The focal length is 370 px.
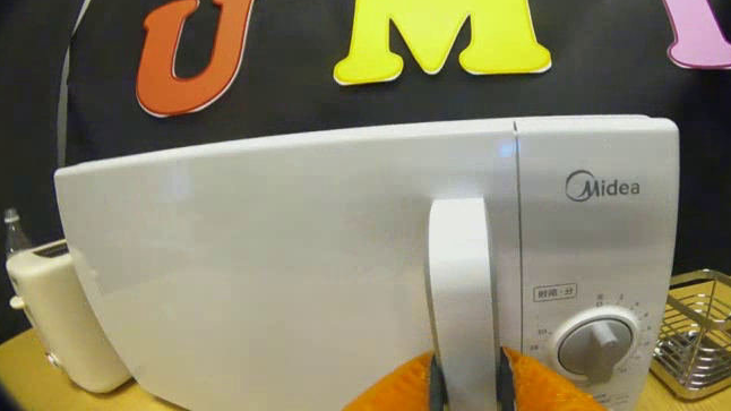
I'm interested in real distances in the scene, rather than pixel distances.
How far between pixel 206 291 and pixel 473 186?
0.14m

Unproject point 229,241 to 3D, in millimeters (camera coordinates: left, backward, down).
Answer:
(64, -158, 19)

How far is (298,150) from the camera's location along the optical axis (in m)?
0.14

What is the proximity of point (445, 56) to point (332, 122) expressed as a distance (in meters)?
0.21

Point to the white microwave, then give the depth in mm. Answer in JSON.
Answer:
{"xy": [326, 264], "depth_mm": 147}

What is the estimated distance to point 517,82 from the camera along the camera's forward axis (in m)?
0.48

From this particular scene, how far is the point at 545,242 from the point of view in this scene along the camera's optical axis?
0.12 m

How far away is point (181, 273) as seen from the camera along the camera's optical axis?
17.2 centimetres

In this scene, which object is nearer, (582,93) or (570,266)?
(570,266)

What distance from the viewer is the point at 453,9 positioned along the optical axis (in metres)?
0.50

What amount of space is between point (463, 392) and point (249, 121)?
1.844 feet

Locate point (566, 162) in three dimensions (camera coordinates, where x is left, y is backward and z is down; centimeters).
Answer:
(-7.2, -11.5, -1.8)

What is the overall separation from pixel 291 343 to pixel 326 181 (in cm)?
9.1

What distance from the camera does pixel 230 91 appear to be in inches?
22.47

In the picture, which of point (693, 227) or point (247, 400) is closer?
point (247, 400)

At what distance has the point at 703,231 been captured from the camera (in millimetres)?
397

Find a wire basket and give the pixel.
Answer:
[702,337]

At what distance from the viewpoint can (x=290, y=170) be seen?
5.68 inches

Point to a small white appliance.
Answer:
[60,315]

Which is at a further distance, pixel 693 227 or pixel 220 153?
pixel 693 227
